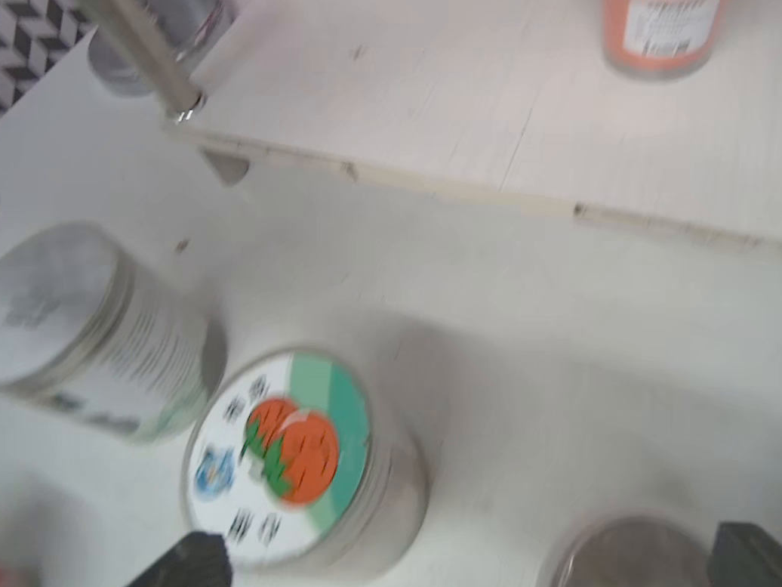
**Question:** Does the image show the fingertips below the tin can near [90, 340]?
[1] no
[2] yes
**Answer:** [2]

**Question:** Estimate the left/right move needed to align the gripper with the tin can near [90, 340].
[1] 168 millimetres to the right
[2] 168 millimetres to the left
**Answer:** [2]

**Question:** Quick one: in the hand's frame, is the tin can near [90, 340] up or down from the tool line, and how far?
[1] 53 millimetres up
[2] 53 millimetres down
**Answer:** [2]

